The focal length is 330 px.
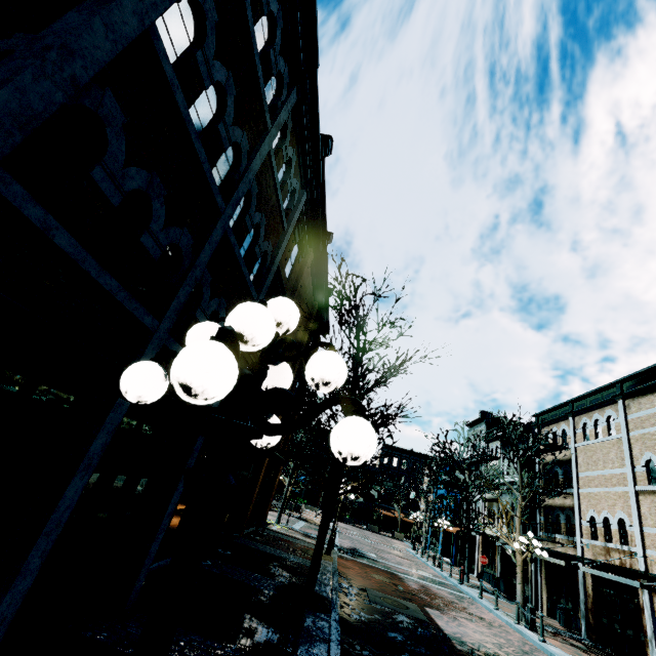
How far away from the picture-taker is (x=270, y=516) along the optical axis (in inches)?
1097

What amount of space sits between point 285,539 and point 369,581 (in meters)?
5.36

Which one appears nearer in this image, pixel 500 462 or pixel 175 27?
pixel 175 27

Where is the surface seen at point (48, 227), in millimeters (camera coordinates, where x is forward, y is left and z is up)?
(3068, 2613, 944)

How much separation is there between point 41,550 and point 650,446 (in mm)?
21361

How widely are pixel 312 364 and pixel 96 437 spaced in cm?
390

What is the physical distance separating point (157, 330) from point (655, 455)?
20.5 meters

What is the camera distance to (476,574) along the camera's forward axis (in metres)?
27.7

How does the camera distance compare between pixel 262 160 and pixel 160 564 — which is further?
pixel 160 564

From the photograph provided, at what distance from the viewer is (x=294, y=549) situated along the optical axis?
15.9m

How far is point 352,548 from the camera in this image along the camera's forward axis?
23.2 meters

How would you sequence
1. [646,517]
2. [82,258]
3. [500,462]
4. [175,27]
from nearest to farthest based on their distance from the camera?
[82,258] < [175,27] < [646,517] < [500,462]

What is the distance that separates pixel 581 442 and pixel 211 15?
81.6ft

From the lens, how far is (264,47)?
6.54 metres

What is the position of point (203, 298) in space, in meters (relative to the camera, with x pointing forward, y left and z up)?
(6.25, 2.37, 0.56)

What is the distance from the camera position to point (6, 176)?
2658 mm

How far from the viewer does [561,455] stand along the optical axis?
21.0m

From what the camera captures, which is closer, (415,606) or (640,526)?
(415,606)

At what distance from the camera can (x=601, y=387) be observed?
18.3 metres

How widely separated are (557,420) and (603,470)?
16.6 feet

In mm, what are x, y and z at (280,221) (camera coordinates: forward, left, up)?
(9391, 1365, 3037)

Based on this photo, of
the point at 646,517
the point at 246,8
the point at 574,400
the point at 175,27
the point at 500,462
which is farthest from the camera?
the point at 500,462

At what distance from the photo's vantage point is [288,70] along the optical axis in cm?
753
